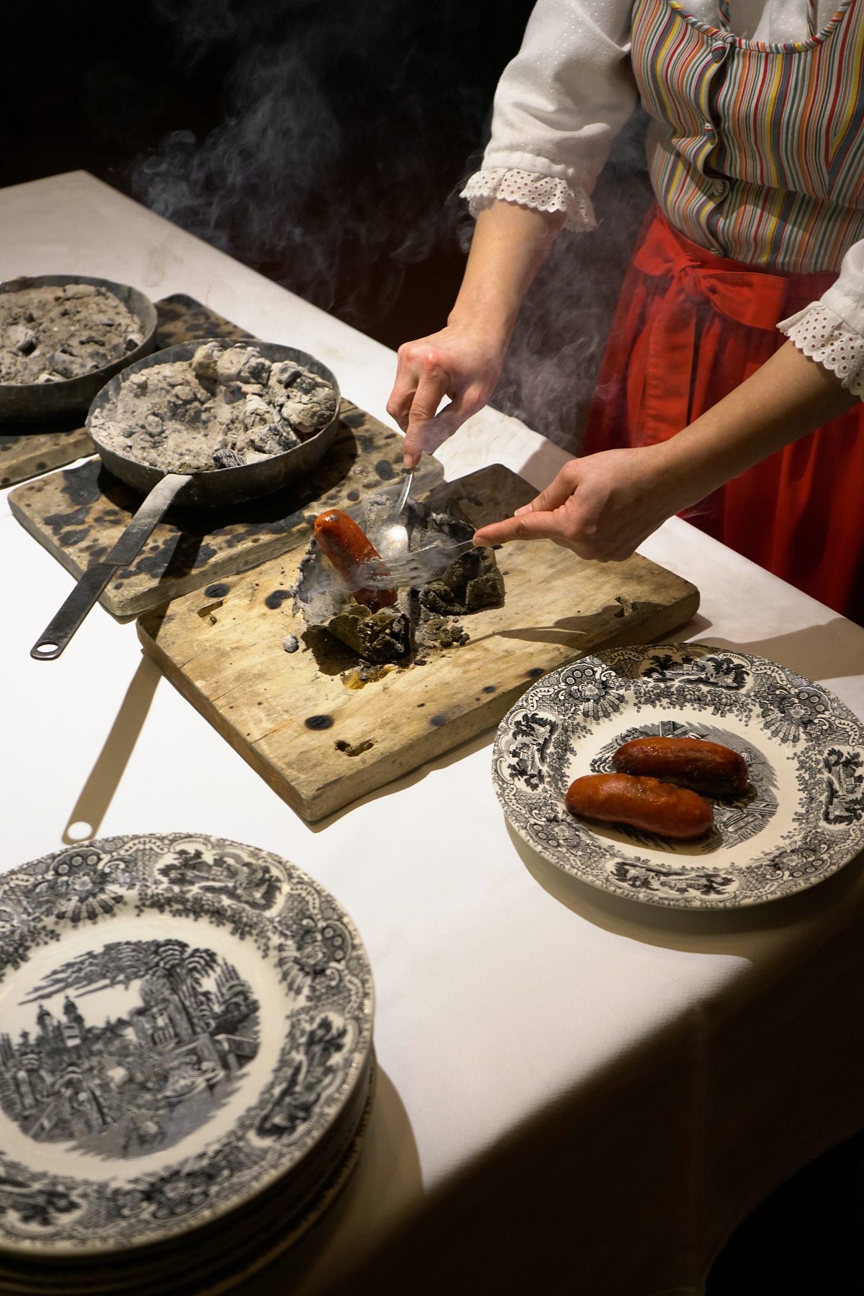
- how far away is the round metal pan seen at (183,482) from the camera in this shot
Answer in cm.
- 124.3 cm
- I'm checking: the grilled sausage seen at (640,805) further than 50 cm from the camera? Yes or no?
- yes
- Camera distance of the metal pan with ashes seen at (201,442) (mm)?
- 1323 mm
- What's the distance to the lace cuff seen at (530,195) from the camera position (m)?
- 1.330 m
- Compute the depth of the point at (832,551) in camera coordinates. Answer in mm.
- 1374 mm
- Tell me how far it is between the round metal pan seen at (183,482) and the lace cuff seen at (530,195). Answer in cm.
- 41.6 cm
